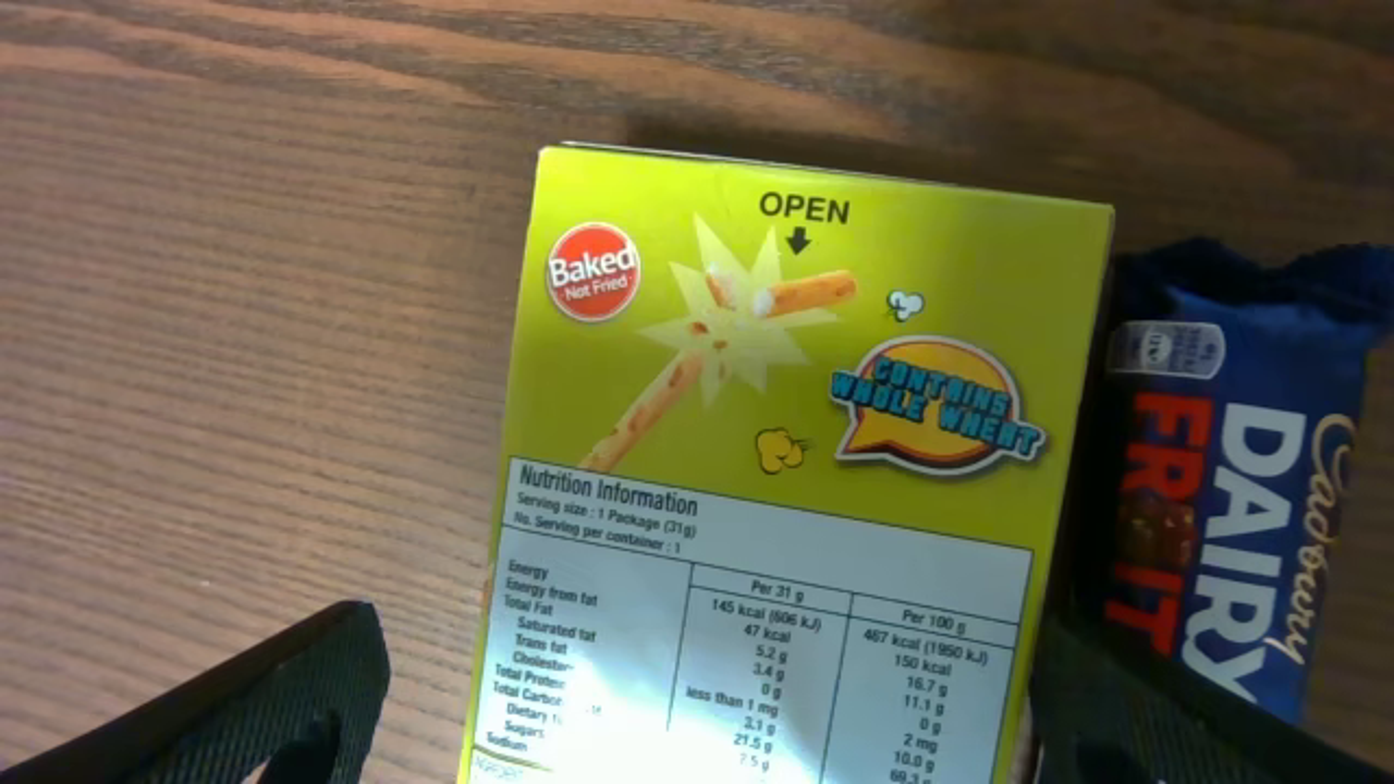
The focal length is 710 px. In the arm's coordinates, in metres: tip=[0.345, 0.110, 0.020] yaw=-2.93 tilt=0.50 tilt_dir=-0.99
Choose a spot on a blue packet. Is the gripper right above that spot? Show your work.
Blue packet: at (1242, 340)
Where the gripper would land: (709, 620)
Error right in the image ≈ 0.070 m
Error up in the image ≈ 0.041 m
Image right, in the arm's axes = (cos(yaw), sin(yaw)) = (cos(-2.93), sin(-2.93)) = (-0.978, -0.210)
Image up, in the arm's axes = (-sin(yaw), cos(yaw)) = (0.210, -0.978)
Move = error right × image right + error up × image up = 0.070 × (-0.978, -0.210) + 0.041 × (0.210, -0.978) = (-0.060, -0.055) m
Target = tip + move = (0.345, 0.110) + (-0.060, -0.055) = (0.285, 0.055) m
Length of the move = √((-0.060)² + (-0.055)²) = 0.081 m
Lined up (within 0.02 m)? 0.081 ≥ 0.02, so no
